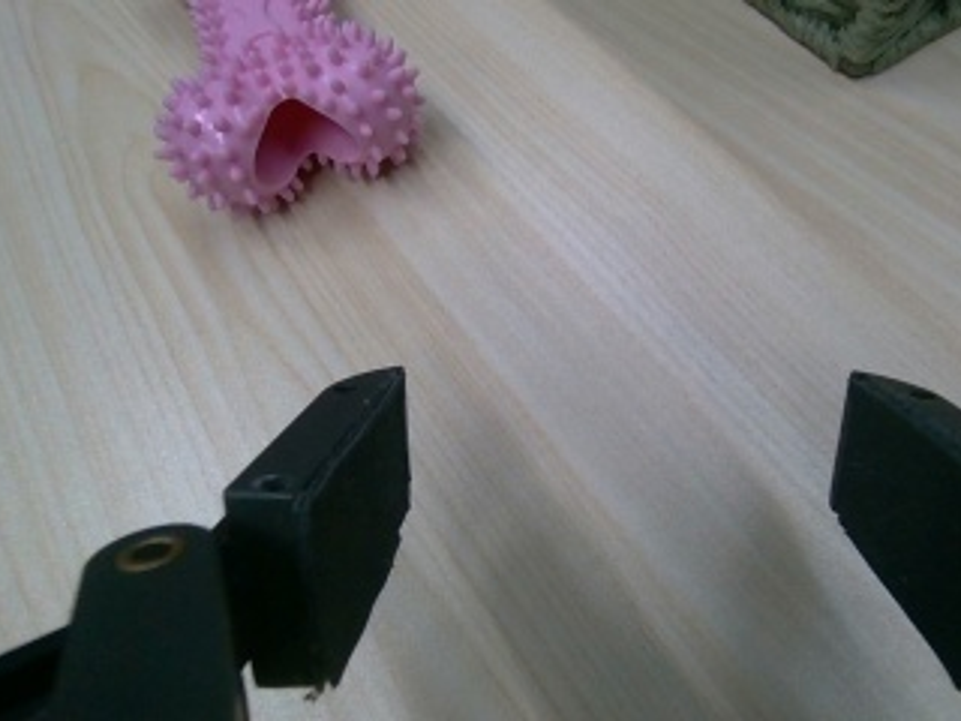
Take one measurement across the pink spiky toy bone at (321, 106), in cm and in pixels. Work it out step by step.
Physical size ~ 5.3 cm
Endpoints: (166, 106), (415, 106)
Apparent size = 415 - 166 = 249 px
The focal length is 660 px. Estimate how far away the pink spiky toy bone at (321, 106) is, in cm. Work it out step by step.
Depth = focal length * physical size / apparent size = 660 * 5.3 / 249 = 14.0 cm
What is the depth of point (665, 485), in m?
0.124
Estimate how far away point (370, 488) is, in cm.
7.8
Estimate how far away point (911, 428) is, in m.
0.077
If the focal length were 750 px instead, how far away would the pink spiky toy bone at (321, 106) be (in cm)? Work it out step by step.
Depth = focal length * physical size / apparent size = 750 * 5.3 / 249 = 16.0 cm
